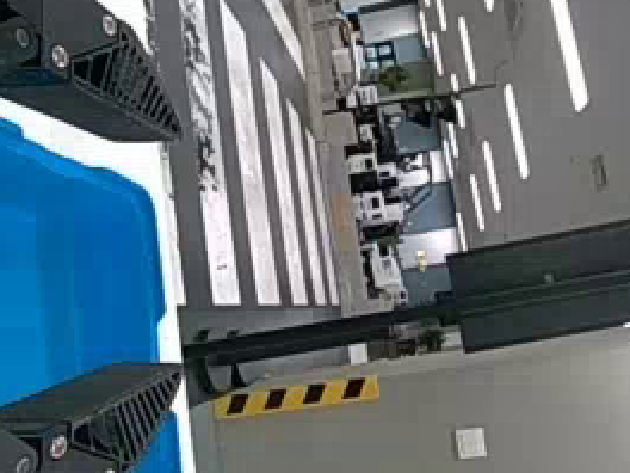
What is the depth value of the spot at (x=323, y=139)?
721 centimetres
Which one is farther, camera-wise: the spot at (x=421, y=318) or the spot at (x=263, y=65)?
the spot at (x=263, y=65)
Quick one: depth of the spot at (x=266, y=304)?
364 centimetres
How far is the spot at (x=173, y=37) from where the picture was taken?
283 centimetres
Of the spot at (x=156, y=13) and the spot at (x=437, y=65), which lies nearer to the camera?
the spot at (x=156, y=13)
